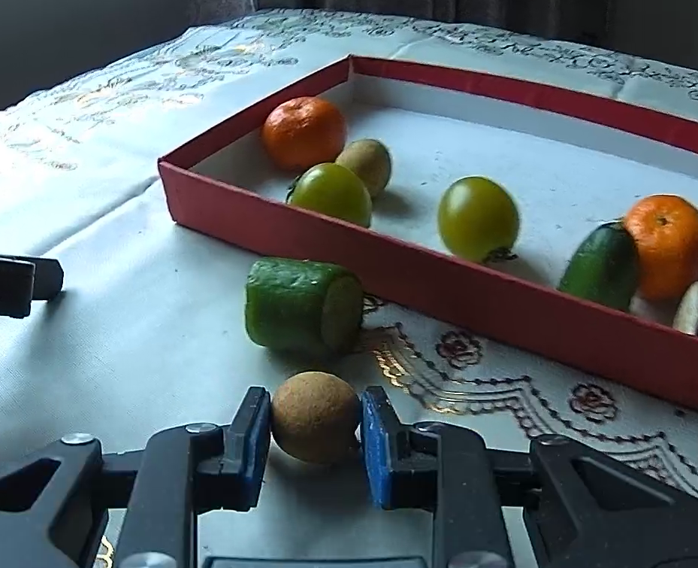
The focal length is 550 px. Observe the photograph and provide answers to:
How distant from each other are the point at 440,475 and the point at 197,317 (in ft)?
0.506

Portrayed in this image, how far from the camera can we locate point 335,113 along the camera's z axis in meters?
0.293

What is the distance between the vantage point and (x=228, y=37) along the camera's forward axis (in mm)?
571

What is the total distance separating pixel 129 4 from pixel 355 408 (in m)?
0.886

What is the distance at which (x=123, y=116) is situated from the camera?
39.7 cm

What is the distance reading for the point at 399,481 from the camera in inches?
3.60

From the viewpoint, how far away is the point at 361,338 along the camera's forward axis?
20.5cm

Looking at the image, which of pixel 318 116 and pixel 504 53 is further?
pixel 504 53

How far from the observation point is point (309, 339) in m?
0.184

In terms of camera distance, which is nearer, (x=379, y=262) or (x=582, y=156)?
(x=379, y=262)

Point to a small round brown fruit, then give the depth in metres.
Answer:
(316, 417), 0.129 metres

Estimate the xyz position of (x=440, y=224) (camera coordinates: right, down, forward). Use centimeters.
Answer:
(3.8, -2.4, 22.8)

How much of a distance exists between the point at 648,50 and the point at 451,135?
1.033m

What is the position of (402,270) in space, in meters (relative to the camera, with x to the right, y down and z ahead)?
(0.019, -0.005, 0.201)

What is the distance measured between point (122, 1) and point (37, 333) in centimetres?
77.8

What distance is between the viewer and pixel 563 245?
0.799ft

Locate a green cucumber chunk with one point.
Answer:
[303, 305]

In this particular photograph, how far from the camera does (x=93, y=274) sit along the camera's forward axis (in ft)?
0.791

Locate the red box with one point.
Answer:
(508, 305)
